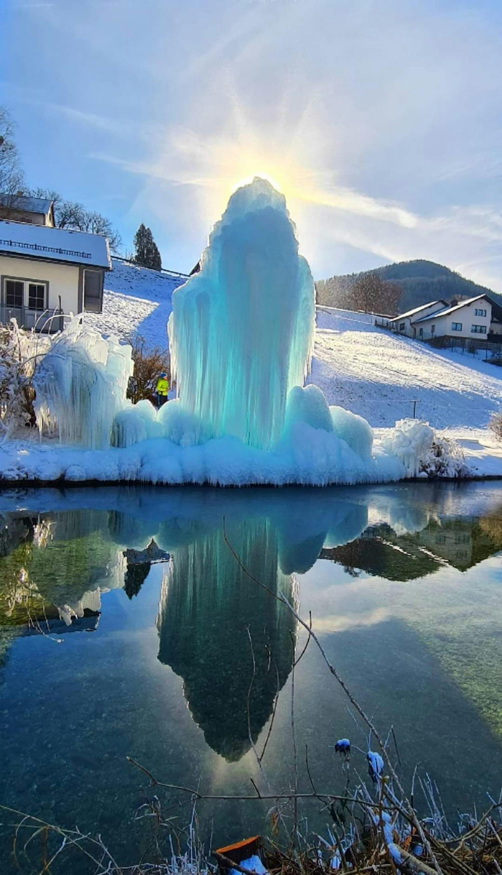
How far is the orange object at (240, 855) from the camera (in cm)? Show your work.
Endpoints: (216, 859), (260, 843)
Actual span ≈ 19.0 cm
Span in pixels = √((260 - 216)² + (859 - 843)²) = 47 px
Focal length ≈ 520 px
Depth = focal length · actual span / span in pixels = 520 · 19.0 / 47 = 210.2 cm
